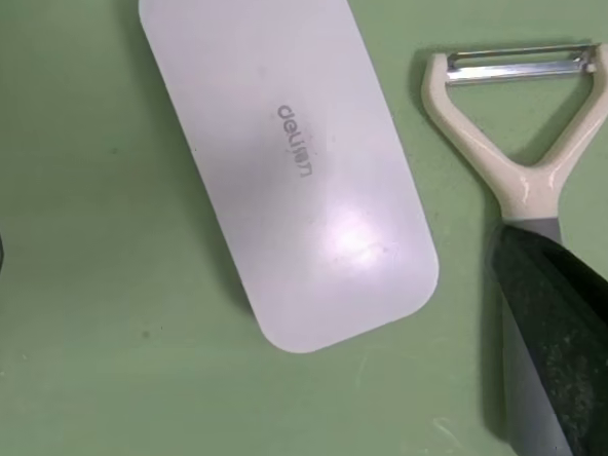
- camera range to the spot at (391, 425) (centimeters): 24.6
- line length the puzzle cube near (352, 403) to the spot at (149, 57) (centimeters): No puzzle cube in view
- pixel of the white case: (288, 135)
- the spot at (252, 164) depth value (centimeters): 20.4
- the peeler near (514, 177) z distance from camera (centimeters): 23.6
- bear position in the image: Bear not visible
